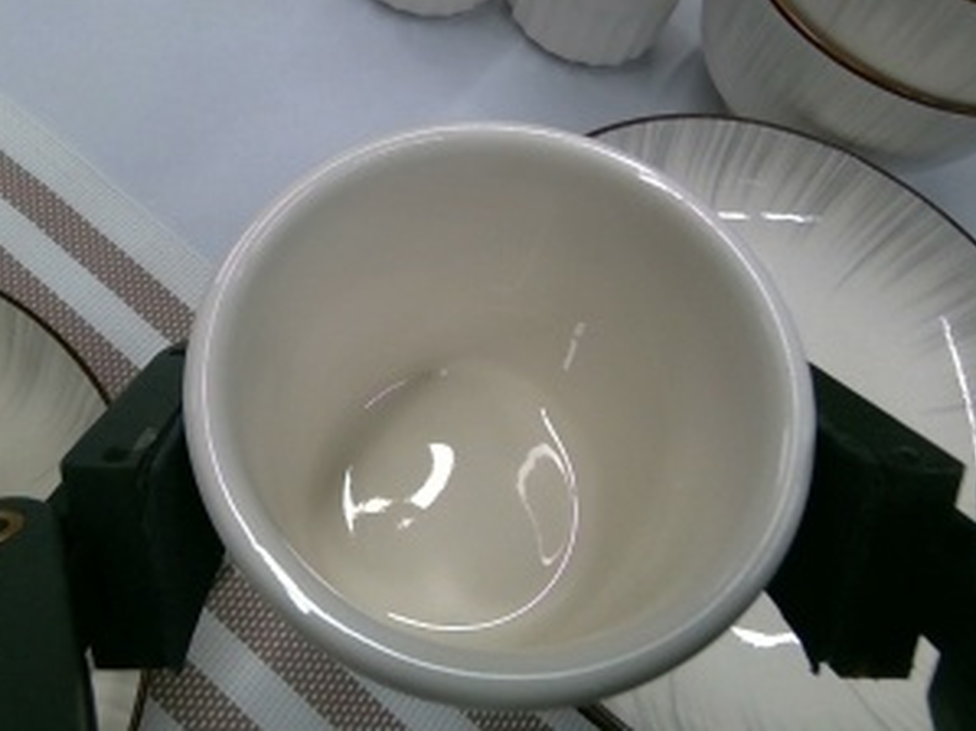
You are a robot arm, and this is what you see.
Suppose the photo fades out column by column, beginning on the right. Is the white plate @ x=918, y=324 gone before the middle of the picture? yes
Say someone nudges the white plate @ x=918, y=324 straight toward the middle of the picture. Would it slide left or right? left
